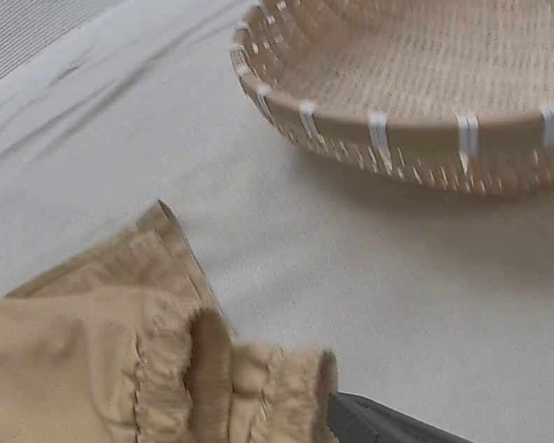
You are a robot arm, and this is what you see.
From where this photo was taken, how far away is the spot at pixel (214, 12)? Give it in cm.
The spot at pixel (214, 12) sits about 50.3 cm away.
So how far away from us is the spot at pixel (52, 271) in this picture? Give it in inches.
Somewhere near 9.6 in.
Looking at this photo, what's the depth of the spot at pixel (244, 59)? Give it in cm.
Estimated at 21.4 cm.
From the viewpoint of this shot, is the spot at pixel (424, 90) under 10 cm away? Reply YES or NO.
NO
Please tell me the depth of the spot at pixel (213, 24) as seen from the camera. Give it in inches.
The spot at pixel (213, 24) sits about 18.5 in away.
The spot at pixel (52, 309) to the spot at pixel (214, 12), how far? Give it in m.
Around 0.490 m, point to point.
